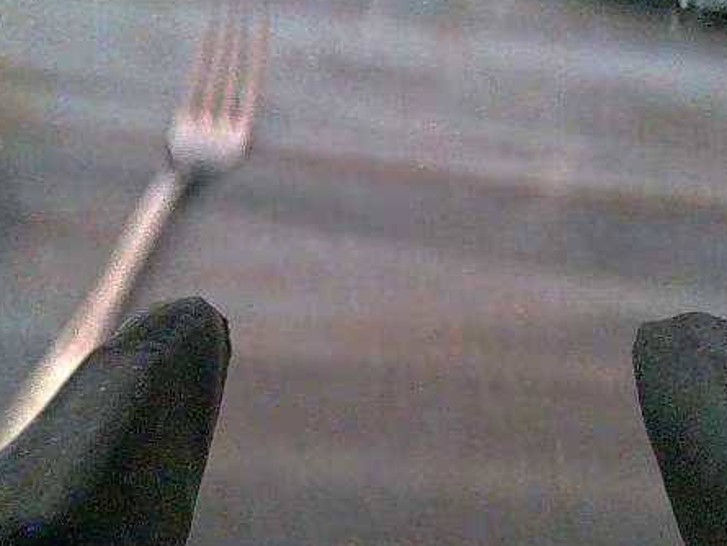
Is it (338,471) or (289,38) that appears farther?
(289,38)

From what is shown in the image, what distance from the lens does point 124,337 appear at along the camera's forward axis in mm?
82

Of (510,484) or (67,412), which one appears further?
(510,484)

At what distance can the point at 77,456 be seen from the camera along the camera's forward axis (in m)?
0.062

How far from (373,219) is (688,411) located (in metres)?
0.109

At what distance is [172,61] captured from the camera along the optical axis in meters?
0.239

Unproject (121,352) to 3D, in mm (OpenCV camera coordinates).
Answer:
(-29, 9, 78)

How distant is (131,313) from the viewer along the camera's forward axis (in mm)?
144

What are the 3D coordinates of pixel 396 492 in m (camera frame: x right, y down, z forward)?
(0.006, 0.039, 0.118)

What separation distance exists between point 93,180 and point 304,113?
0.238ft

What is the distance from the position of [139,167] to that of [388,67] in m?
0.110

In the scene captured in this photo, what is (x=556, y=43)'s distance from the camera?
0.291 m

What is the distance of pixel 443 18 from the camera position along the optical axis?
11.83 inches

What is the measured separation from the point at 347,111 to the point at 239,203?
2.50 inches

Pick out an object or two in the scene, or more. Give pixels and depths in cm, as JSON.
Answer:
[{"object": "fork", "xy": [147, 246], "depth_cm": 16.1}]

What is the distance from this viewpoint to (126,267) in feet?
0.508

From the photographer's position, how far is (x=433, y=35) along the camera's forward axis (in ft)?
0.932
